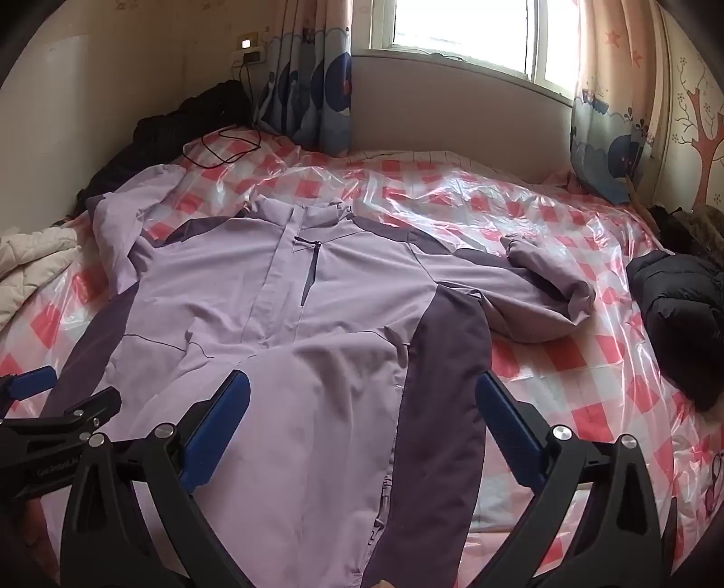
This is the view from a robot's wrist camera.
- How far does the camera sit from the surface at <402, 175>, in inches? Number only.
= 26
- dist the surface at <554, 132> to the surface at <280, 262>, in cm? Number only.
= 111
